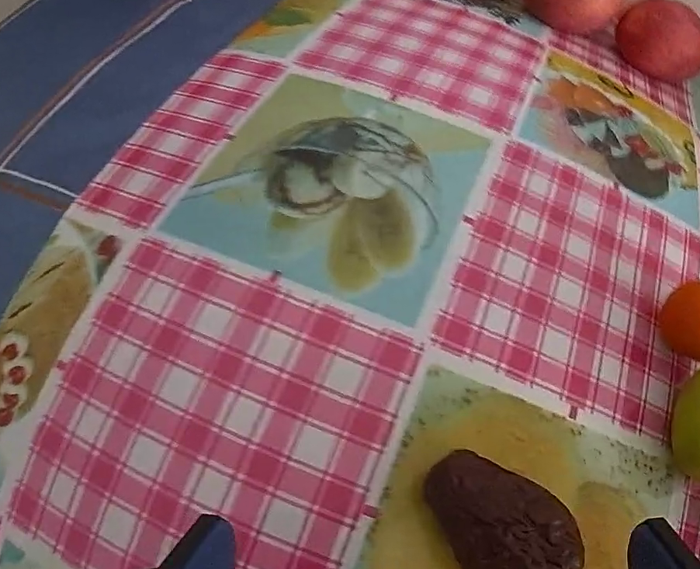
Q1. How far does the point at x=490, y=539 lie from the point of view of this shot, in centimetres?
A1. 11.4 centimetres.

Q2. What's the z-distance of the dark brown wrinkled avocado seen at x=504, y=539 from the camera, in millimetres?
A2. 112 millimetres.

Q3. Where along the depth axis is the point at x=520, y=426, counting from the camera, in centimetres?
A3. 15.6 centimetres.

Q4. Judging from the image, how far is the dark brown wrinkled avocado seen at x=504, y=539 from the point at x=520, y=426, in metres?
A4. 0.052 metres.

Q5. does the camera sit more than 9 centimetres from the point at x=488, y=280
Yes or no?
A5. Yes.

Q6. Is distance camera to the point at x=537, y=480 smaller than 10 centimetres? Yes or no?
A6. No.

